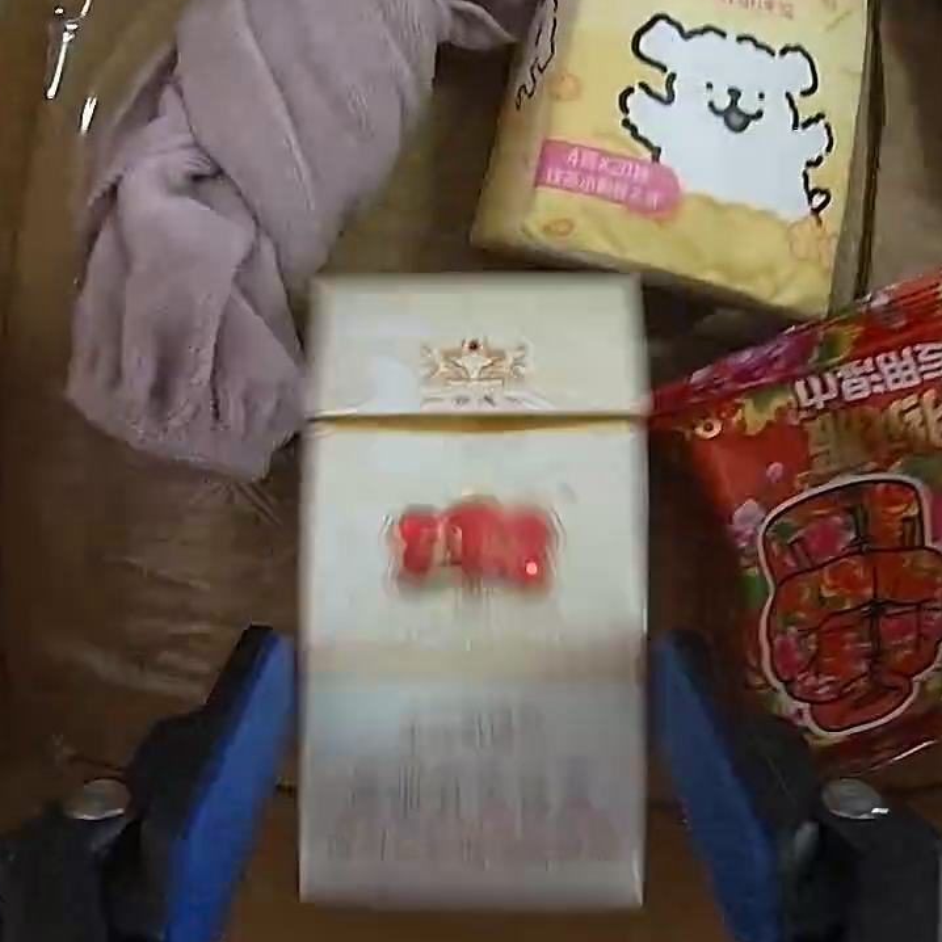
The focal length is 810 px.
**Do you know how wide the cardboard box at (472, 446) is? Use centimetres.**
Probably around 5.1 cm.

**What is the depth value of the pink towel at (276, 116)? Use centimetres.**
Roughly 12.3 cm from the viewpoint.

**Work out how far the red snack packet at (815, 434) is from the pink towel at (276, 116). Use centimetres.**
Around 11.8 cm.

